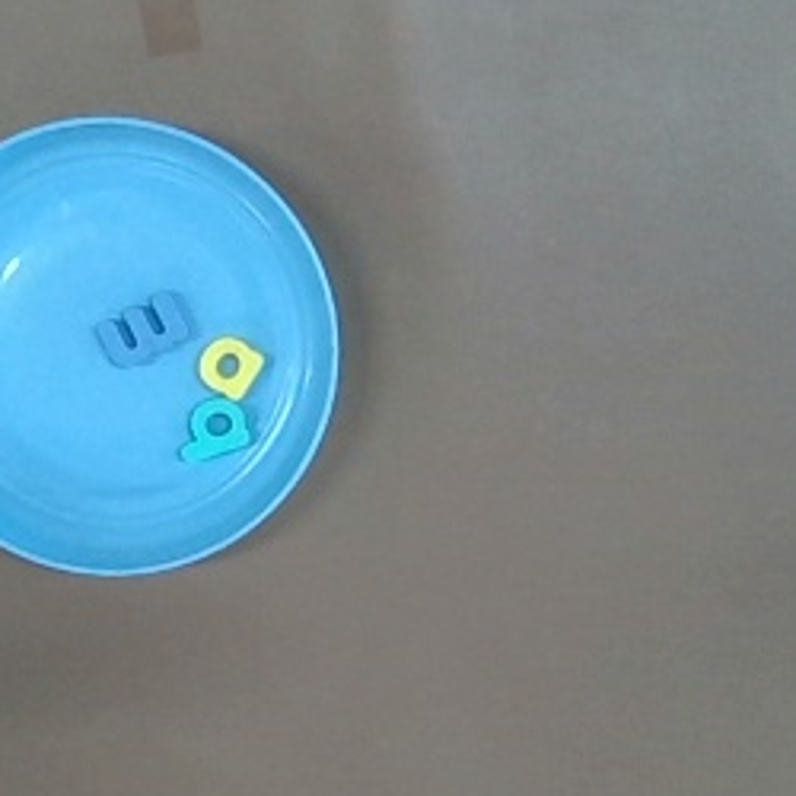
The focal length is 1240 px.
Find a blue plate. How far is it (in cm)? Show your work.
Position in the image: (106, 326)
Edge pixels: (109, 119), (109, 574)
Size in pixels = 574 - 119 = 455 px
Actual size ≈ 19.9 cm
Distance = focal length × actual size / size in pixels = 1240 × 19.9 / 455 = 54.2 cm
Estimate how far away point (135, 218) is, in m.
0.544
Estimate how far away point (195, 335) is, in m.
0.550
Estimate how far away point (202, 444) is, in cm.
55.1
